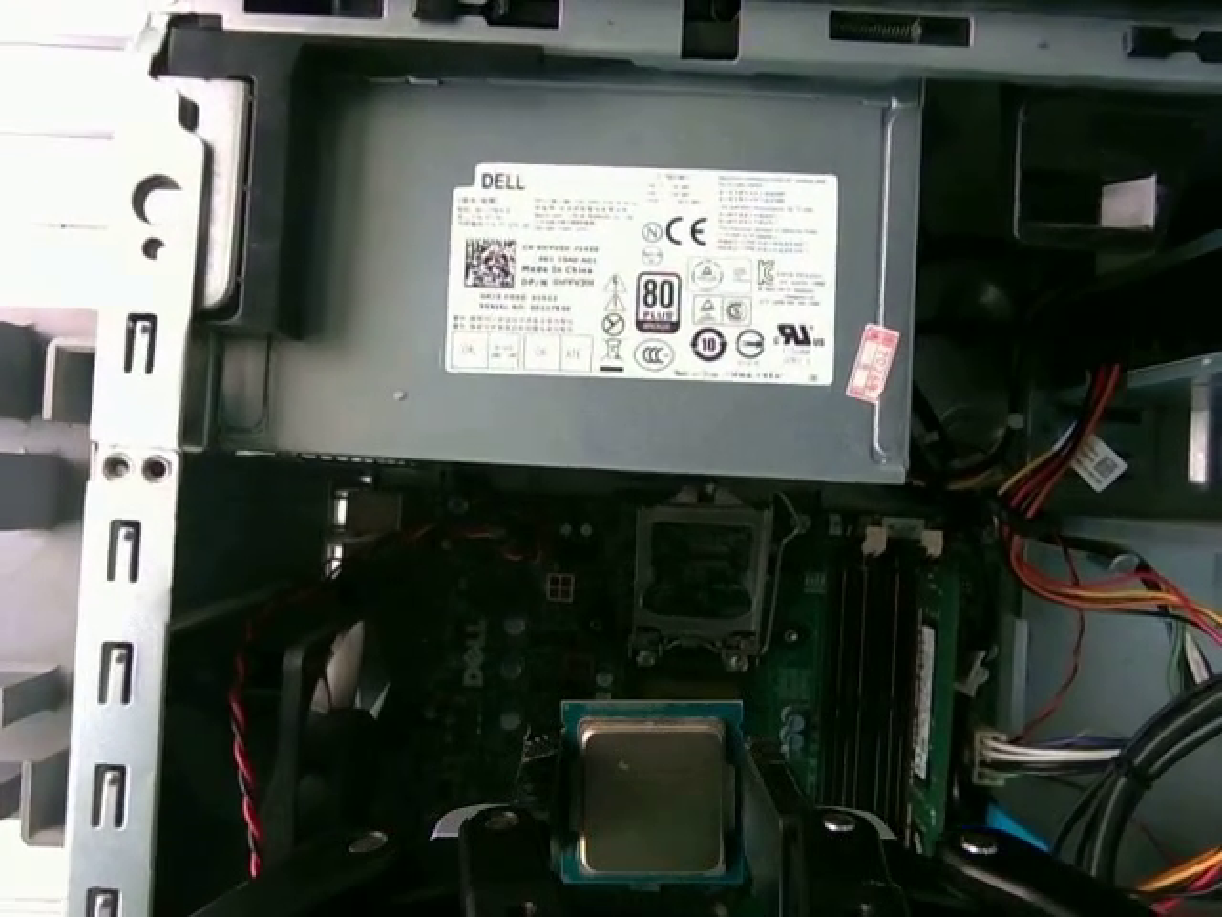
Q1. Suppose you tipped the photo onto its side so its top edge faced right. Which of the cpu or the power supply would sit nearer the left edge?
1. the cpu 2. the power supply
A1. 1

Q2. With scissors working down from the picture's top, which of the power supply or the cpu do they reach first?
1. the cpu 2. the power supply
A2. 2

